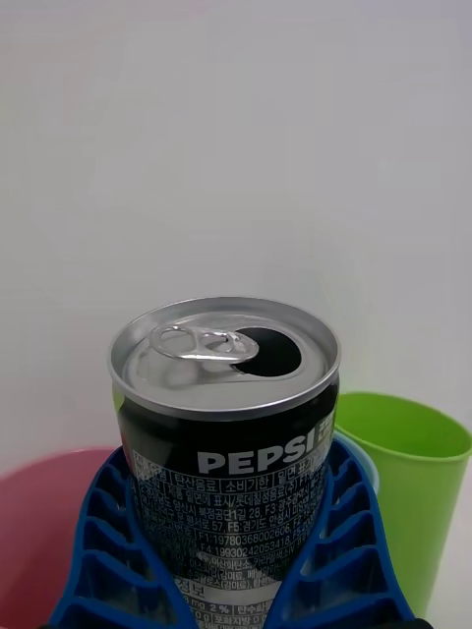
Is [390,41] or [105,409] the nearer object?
[105,409]

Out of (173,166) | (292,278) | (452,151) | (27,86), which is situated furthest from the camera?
(452,151)

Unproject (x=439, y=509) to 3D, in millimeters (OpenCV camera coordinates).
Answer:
(208, 197, 390)

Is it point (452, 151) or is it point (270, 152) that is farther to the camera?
point (452, 151)

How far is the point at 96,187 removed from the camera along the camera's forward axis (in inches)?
12.59

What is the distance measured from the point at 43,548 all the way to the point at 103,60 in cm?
39.9

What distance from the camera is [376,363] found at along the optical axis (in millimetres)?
548

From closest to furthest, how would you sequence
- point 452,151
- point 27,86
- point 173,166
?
1. point 27,86
2. point 173,166
3. point 452,151

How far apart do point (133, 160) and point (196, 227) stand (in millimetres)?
78

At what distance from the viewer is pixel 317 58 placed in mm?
411

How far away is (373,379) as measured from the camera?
552 mm

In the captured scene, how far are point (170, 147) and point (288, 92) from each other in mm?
149

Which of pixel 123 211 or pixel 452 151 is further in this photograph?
pixel 452 151

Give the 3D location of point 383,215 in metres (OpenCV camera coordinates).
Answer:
(0.189, -0.129, 0.491)

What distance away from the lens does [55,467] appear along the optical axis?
1.014 ft

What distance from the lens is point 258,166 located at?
392 mm

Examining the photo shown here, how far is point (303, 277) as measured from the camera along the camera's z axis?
0.439m

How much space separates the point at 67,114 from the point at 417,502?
0.477m

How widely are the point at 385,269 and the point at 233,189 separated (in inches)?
10.00

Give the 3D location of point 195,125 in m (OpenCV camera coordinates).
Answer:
(-0.037, -0.178, 0.358)

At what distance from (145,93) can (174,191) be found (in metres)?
0.086

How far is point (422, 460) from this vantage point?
368mm

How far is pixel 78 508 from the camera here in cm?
32.1
